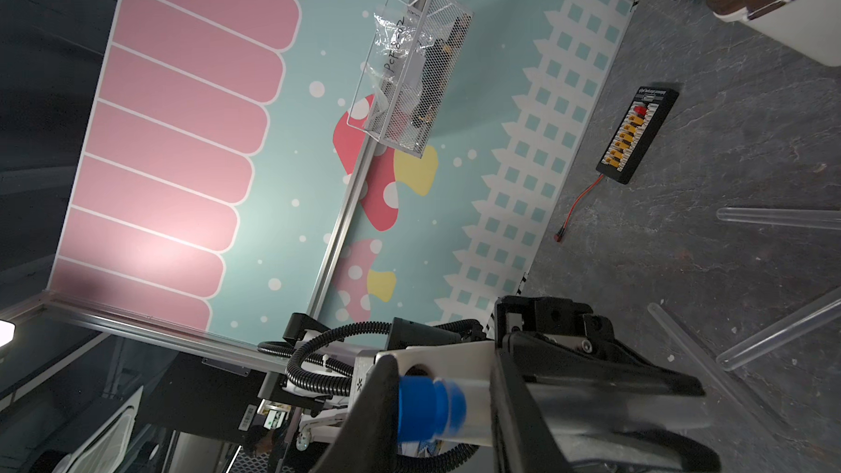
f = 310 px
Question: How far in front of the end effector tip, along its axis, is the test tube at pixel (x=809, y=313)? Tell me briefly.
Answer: Approximately 13.5 cm.

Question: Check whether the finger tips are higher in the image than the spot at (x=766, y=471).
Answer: Yes.

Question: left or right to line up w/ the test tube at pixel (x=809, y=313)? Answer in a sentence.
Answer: That's right.

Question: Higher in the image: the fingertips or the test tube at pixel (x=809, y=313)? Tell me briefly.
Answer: The test tube at pixel (x=809, y=313) is higher in the image.

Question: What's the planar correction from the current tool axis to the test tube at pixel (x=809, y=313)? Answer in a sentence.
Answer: You'd move 30.5 cm to the right and 10.8 cm down.

